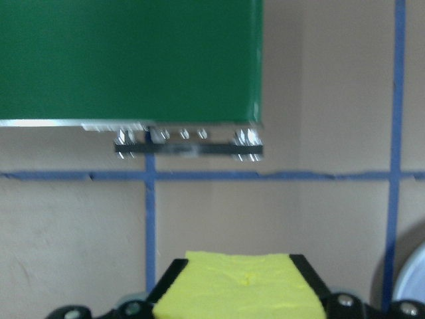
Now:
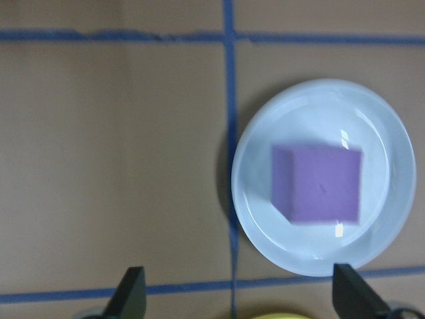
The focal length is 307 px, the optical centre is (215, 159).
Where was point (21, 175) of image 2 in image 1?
hidden
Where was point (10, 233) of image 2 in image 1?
out of view
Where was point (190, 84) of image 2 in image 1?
[356, 217]
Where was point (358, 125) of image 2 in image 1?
out of view
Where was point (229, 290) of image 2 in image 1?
out of view
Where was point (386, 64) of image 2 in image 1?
out of view
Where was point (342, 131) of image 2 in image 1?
out of view
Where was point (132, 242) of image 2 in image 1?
out of view
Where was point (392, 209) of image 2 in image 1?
out of view
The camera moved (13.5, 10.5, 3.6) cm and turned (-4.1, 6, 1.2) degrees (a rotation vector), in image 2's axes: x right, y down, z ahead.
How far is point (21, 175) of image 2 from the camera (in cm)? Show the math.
Match in image 1: hidden, so can't triangulate
Depth by eye ≈ 29.5 cm
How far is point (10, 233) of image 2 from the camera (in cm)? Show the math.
Match in image 1: out of view, so can't triangulate
Depth by eye ≈ 30.2 cm
